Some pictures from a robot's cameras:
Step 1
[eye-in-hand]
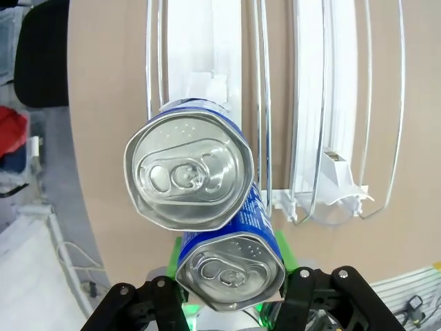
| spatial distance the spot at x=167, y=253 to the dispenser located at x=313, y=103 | 0.229 m |
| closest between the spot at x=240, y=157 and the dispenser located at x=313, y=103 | The spot at x=240, y=157 |
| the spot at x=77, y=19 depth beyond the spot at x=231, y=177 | 0.091 m |
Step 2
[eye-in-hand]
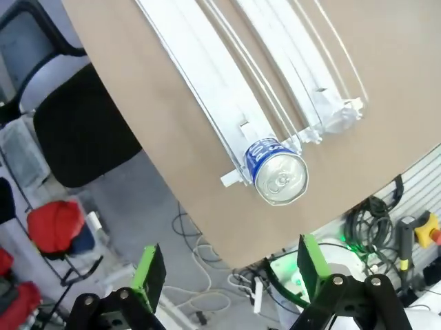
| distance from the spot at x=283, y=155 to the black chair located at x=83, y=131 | 0.824 m |
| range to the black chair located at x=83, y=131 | 0.809 m |
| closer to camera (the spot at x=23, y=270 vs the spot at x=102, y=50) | The spot at x=102, y=50 |
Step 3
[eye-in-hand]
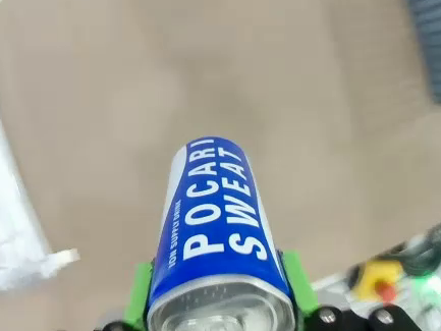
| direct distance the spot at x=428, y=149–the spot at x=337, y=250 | 0.206 m |
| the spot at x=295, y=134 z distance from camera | 0.467 m |
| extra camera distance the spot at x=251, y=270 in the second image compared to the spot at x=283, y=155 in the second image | 1.246 m |
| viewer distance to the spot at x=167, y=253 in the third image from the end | 0.281 m |
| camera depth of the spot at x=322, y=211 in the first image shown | 0.266 m |
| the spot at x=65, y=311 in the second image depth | 1.653 m |
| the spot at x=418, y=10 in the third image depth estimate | 0.432 m |
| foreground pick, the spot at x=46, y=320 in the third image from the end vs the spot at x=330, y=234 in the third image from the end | The spot at x=330, y=234 in the third image from the end |
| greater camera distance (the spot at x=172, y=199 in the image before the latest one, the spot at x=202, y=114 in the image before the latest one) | The spot at x=172, y=199 in the image before the latest one |
